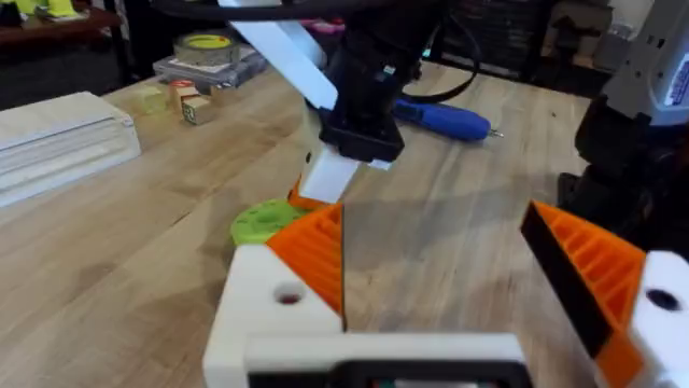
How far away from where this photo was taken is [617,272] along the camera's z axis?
122 millimetres

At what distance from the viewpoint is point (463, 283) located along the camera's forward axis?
382mm

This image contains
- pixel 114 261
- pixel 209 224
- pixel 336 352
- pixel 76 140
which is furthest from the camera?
pixel 76 140

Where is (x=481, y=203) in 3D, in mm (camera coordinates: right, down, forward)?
(177, 7, 494)

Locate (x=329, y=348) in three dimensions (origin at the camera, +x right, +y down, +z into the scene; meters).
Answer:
(-0.003, 0.040, 0.104)

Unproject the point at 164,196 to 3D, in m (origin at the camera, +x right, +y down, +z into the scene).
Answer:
(-0.201, -0.001, 0.445)

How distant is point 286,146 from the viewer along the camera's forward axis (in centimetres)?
56.0

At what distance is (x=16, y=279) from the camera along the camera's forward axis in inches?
13.27

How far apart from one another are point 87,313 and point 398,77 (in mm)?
306

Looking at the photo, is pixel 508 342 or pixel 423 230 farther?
pixel 423 230

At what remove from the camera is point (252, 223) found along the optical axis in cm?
38.6

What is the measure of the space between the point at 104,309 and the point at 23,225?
0.153m

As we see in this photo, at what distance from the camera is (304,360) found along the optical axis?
10.3 cm

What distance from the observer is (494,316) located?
355 mm

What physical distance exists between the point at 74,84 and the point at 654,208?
121.44 inches

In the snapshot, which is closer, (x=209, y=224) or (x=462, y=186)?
(x=209, y=224)

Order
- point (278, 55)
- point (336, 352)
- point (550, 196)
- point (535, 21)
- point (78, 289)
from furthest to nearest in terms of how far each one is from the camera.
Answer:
point (535, 21) → point (550, 196) → point (78, 289) → point (278, 55) → point (336, 352)

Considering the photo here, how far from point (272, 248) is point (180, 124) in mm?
500

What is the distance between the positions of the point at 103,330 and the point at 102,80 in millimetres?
2890

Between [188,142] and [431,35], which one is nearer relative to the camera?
[431,35]

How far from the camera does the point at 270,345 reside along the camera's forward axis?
10.6 centimetres

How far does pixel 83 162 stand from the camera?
464 millimetres

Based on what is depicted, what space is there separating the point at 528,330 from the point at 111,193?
450 mm
